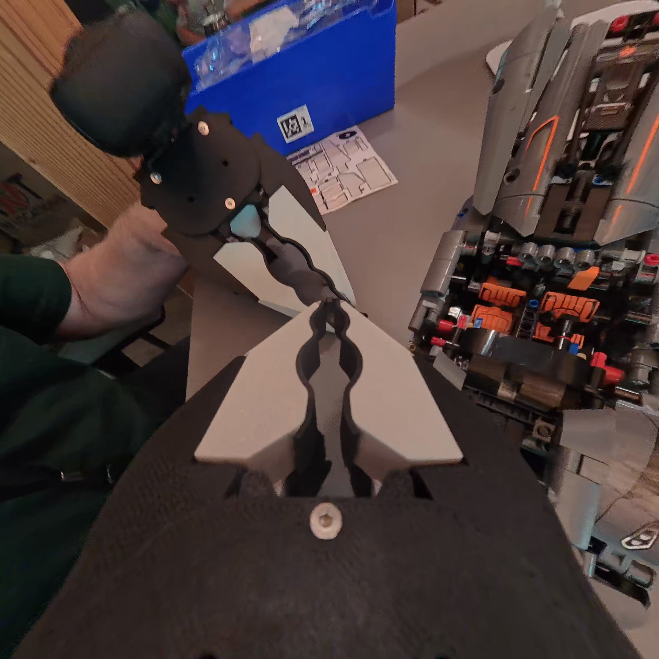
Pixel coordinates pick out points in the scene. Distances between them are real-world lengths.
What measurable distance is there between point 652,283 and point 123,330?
2.160ft

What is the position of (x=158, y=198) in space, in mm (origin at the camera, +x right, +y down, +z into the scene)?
(-103, -79, 167)

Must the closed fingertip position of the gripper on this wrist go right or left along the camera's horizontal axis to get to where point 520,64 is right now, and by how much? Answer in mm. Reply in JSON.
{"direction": "right", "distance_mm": 108}

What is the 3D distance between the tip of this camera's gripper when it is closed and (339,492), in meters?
0.117

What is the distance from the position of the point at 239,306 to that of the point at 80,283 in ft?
0.705

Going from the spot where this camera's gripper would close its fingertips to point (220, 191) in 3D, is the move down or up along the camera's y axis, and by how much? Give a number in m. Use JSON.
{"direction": "up", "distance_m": 0.072}

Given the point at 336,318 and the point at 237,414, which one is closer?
the point at 237,414

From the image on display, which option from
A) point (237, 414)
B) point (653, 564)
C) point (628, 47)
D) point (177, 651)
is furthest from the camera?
point (628, 47)

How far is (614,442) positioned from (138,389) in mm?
459

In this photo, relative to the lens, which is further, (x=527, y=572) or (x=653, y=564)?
(x=653, y=564)

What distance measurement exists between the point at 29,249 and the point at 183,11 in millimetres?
2212

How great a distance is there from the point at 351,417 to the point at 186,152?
7.18 inches

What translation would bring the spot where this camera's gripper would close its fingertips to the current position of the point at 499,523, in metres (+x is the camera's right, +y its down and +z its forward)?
(0.032, 0.052, -0.100)

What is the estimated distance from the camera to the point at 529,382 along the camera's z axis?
0.133 metres

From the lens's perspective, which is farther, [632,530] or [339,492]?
[339,492]

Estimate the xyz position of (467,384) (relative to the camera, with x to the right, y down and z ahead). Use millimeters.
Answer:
(73, 29, 146)

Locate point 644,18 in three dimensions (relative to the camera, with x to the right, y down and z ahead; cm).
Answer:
(15.5, -15.4, 13.7)

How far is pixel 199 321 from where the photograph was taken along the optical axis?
0.279 metres

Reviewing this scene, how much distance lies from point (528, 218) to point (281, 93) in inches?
12.56

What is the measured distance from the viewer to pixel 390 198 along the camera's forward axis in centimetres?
28.6

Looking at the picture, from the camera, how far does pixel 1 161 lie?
1840 mm

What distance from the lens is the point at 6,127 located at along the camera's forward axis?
0.439 m

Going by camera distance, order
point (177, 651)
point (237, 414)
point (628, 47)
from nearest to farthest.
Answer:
point (177, 651) < point (237, 414) < point (628, 47)

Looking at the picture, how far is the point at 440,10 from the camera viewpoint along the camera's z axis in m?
0.470

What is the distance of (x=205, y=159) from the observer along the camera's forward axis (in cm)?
16.7

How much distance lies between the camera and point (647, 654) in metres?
0.112

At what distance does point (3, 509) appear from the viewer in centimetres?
19.7
